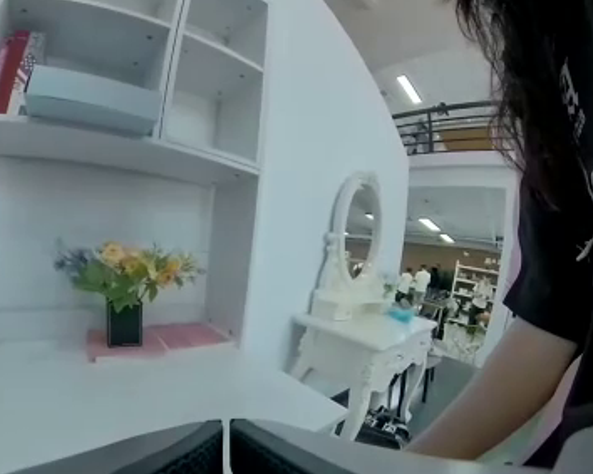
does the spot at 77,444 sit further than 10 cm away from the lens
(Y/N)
Y
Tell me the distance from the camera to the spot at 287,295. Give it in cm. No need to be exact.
120 cm
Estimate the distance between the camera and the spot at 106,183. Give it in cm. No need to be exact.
60 cm
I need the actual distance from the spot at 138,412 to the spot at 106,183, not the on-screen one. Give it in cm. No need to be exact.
63 cm
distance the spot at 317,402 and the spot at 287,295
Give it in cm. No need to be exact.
73 cm
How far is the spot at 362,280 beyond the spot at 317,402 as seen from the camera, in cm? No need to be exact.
116 cm
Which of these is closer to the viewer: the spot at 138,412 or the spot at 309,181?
the spot at 138,412
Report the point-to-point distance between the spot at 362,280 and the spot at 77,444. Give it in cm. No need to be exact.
162 cm
